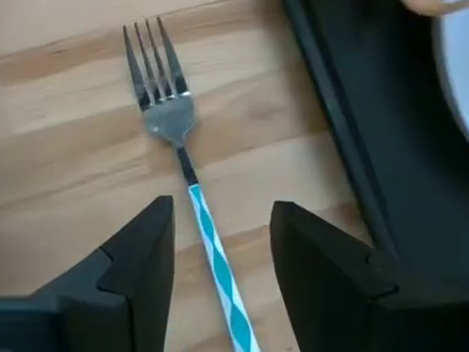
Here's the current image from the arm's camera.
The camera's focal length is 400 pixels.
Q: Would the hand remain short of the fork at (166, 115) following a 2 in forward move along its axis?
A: yes
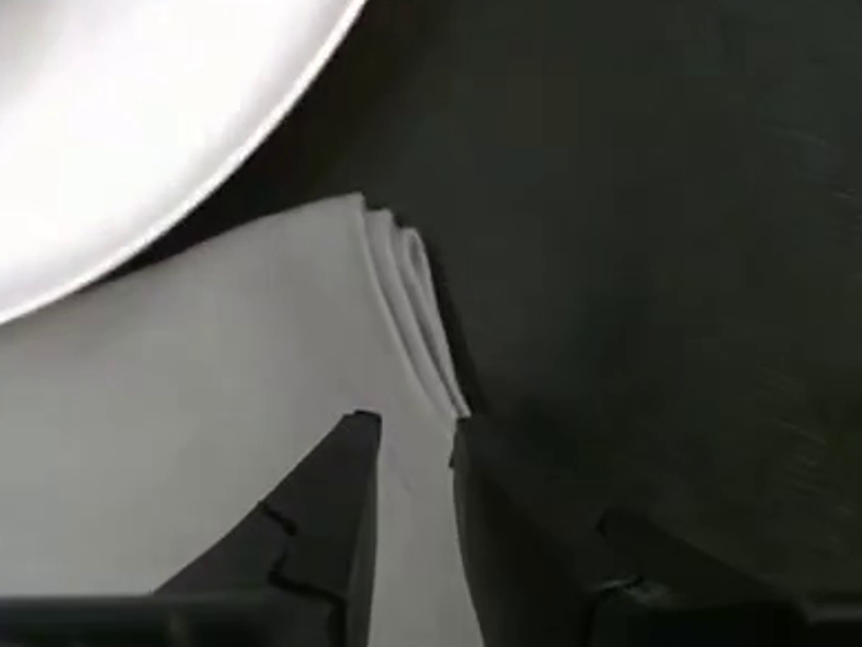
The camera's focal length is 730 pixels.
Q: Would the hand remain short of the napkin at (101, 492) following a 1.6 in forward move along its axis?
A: no
